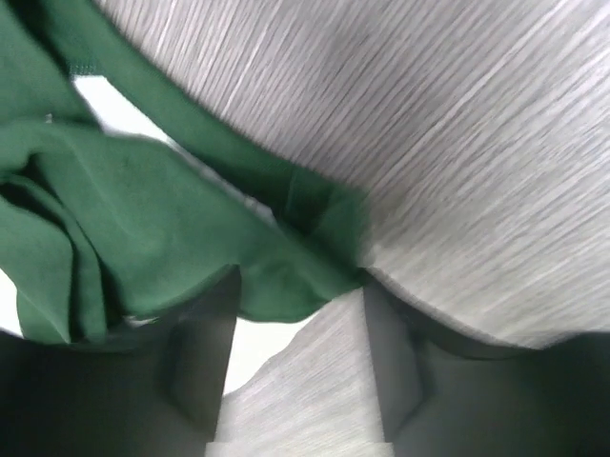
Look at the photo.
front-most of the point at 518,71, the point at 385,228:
point at 518,71
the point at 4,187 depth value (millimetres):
197
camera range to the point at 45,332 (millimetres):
236
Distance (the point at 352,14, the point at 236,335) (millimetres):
184
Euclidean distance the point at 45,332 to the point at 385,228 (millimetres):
225
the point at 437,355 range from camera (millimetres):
66
